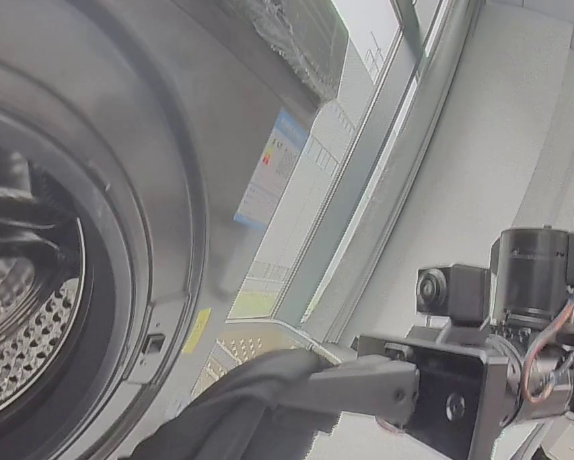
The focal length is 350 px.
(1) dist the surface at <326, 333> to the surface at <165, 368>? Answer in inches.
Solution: 75.9 in
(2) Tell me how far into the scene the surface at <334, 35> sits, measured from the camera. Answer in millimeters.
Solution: 344 mm
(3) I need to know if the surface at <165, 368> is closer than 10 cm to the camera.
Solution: no
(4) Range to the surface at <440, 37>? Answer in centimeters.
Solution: 211.0 cm
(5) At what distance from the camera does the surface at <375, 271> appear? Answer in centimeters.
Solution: 228.2 cm
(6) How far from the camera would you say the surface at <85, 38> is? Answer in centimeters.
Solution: 16.0 cm
